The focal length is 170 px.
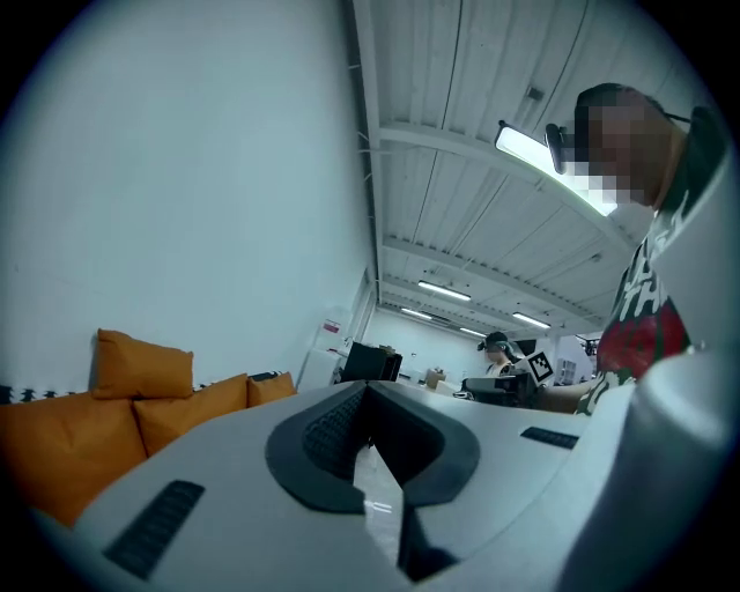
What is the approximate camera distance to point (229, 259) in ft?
1.908

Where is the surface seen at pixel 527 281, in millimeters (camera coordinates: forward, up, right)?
(2441, 257, 2837)

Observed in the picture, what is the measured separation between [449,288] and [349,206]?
2.548 metres

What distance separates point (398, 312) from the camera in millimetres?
4838

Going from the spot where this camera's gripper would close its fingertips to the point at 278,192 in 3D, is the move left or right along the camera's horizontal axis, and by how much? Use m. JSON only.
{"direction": "left", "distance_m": 0.432}

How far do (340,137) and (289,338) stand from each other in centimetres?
156.1

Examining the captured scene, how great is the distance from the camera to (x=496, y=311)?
3792 mm

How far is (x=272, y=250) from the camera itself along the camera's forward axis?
82.4 cm

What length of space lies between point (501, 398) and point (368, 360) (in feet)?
3.970

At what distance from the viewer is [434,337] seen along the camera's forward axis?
14.537ft

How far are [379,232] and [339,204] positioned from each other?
1189mm

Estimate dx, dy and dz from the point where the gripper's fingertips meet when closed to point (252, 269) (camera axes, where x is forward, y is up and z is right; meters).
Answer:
(0.619, 0.176, -0.542)

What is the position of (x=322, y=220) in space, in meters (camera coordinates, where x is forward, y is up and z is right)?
(1.232, 0.572, -0.338)

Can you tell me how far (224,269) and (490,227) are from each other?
2.555 meters

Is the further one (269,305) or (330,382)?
(330,382)

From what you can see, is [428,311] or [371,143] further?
[428,311]

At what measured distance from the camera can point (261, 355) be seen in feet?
3.046

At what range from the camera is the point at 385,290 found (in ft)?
14.354

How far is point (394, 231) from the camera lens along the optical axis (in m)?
2.718

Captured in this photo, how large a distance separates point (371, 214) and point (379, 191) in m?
0.603

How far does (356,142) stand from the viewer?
1.309 meters

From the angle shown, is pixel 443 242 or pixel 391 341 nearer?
pixel 443 242

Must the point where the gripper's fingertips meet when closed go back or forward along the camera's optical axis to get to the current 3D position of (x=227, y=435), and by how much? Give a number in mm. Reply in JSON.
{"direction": "back", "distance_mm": 68}

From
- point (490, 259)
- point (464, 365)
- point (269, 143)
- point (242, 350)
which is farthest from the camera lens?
point (464, 365)

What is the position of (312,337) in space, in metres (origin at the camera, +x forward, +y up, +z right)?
(1.626, -0.397, -0.525)

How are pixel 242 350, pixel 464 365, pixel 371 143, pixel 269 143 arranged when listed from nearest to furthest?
pixel 269 143
pixel 242 350
pixel 371 143
pixel 464 365

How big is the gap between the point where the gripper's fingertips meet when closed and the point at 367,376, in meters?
1.389
